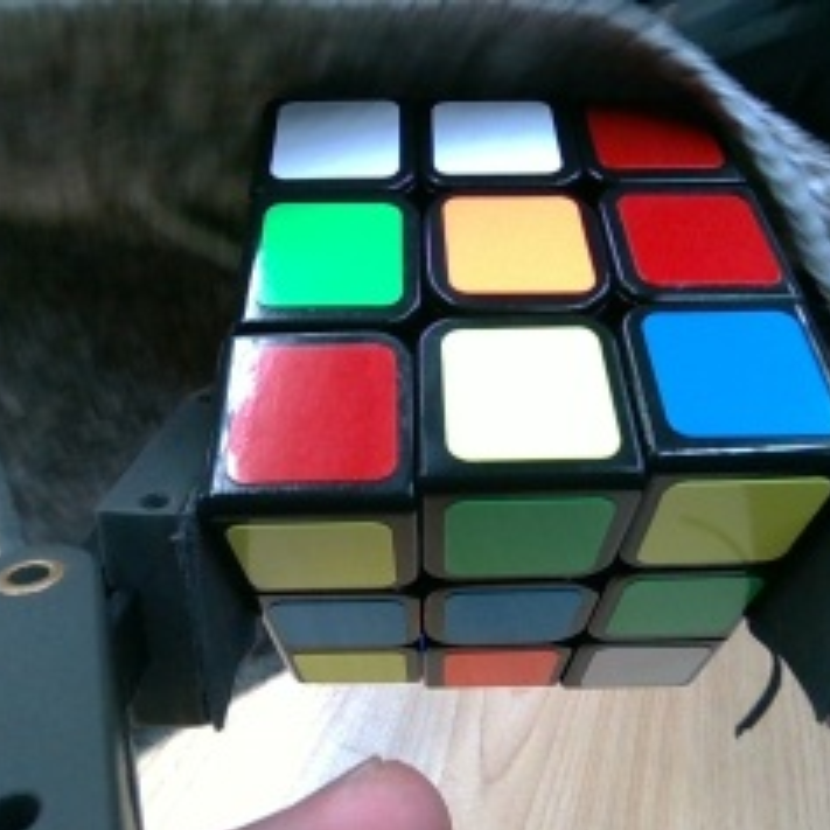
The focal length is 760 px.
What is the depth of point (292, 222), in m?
0.089
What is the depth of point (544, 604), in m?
0.089
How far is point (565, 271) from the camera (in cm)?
8.5
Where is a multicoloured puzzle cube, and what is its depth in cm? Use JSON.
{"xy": [541, 439], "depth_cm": 7.3}
